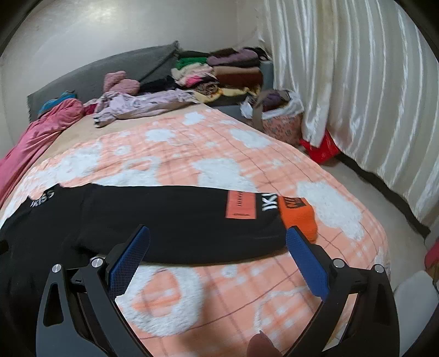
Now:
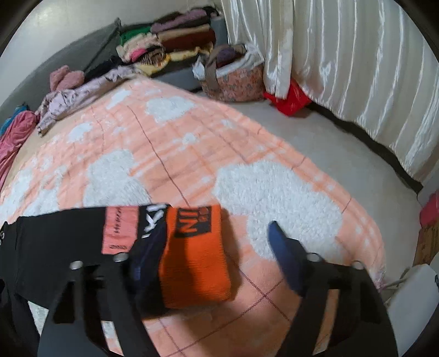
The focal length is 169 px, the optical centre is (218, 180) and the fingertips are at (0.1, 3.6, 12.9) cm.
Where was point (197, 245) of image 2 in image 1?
[299, 211]
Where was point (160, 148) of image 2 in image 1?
[259, 164]
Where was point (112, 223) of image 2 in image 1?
[234, 200]
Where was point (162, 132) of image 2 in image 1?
[256, 155]
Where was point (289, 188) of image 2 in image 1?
[335, 197]
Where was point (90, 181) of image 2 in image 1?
[203, 173]
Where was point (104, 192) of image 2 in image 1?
[220, 181]
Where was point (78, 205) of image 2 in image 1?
[195, 185]
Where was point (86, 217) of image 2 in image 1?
[208, 193]
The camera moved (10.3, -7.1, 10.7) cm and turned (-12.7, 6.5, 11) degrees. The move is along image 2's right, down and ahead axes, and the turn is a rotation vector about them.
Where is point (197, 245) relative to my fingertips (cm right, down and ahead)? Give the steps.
Same point in image 1: (299, 211)
Lens distortion: small
Corrected for the turn = (299, 211) rotated by (12.7, -6.5, -11) degrees = (277, 159)
Parallax in y = 159 - 245 = -86 px
Pixels from centre = 159 - 180 = -21 px
Depth = (focal length * move down - pixels from centre * move ahead) / parallax = (169 * (-7.1) - (-21) * 10.7) / (-86) = (-1199.9 - (-224.7)) / (-86) = -975.2 / (-86) = 11.3 cm
Right of the camera ~ -1.5 cm
Down from the camera ~ 4.6 cm
Offset = (right, down, depth) - fingertips = (-1.5, 4.6, 11.3) - (0.1, 3.6, 12.9) = (-1.6, 1.0, -1.6) cm
Between the fingers? yes
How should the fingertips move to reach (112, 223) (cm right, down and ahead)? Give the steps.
Same point in image 1: (234, 200)
Lens distortion: too large to triangulate
Depth by eye ~ 14.1 cm
Right of the camera ~ -10.7 cm
Down from the camera ~ 4.3 cm
Offset = (right, down, depth) - fingertips = (-10.7, 4.3, 14.1) - (0.1, 3.6, 12.9) = (-10.8, 0.7, 1.2) cm
Between the fingers? no
